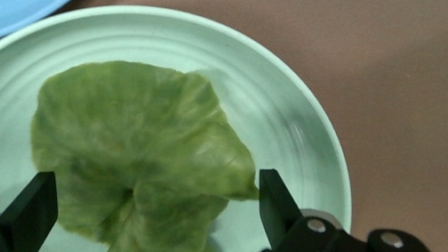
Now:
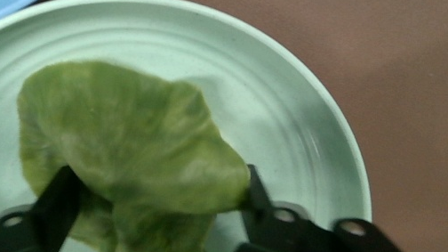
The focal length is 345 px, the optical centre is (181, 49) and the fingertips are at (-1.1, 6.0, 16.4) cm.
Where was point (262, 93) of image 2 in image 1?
[254, 92]
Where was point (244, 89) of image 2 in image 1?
[238, 89]
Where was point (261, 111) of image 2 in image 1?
[253, 108]
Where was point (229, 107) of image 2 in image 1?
[226, 103]
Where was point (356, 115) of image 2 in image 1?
[340, 113]
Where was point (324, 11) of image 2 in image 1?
[310, 18]
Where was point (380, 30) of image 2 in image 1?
[361, 36]
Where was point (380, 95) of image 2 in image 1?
[361, 95]
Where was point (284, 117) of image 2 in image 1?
[273, 114]
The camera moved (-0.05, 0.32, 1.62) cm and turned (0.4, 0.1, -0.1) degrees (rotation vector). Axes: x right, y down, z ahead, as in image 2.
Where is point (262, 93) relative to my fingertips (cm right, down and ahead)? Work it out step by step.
Same point in image 1: (254, 92)
Lens distortion: small
Without the rotation = (254, 92) rotated by (-0.4, -0.1, 0.1) degrees = (253, 95)
Shift in x = 253 - 262 = -9 px, too small to triangulate
Estimated depth ≈ 14.4 cm
Right of the camera = (x - centre x) × depth / focal length = (262 - 181) × 14.4 / 345 = 3.4 cm
Down from the camera = (y - centre y) × depth / focal length = (93 - 49) × 14.4 / 345 = 1.8 cm
From the fingertips = (right, down, depth) - fingertips = (3.4, 1.8, 14.4) - (-1.1, 6.0, 16.4) = (4.5, -4.2, -2.0) cm
Between the fingers? no
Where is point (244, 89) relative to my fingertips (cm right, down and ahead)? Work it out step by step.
Same point in image 1: (238, 89)
Lens distortion: small
Without the rotation = (238, 89) rotated by (-0.4, -0.1, 0.1) degrees = (237, 92)
Shift in x = 237 - 244 = -7 px, too small to triangulate
Estimated depth ≈ 14.6 cm
Right of the camera = (x - centre x) × depth / focal length = (244 - 181) × 14.6 / 345 = 2.7 cm
Down from the camera = (y - centre y) × depth / focal length = (89 - 49) × 14.6 / 345 = 1.7 cm
From the fingertips = (right, down, depth) - fingertips = (2.7, 1.7, 14.6) - (-1.1, 6.0, 16.4) = (3.8, -4.3, -1.8) cm
Between the fingers? no
